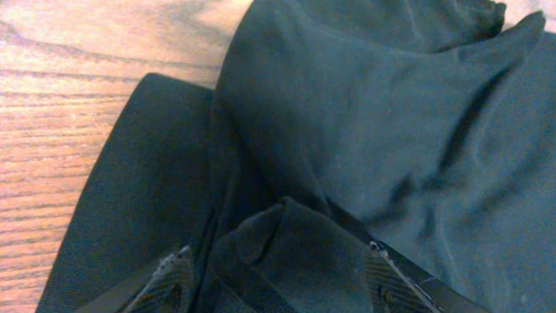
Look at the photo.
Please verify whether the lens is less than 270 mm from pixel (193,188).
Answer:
yes
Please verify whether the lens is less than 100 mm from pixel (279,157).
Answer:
no
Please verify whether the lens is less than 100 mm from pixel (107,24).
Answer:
no
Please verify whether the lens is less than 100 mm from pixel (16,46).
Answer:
no
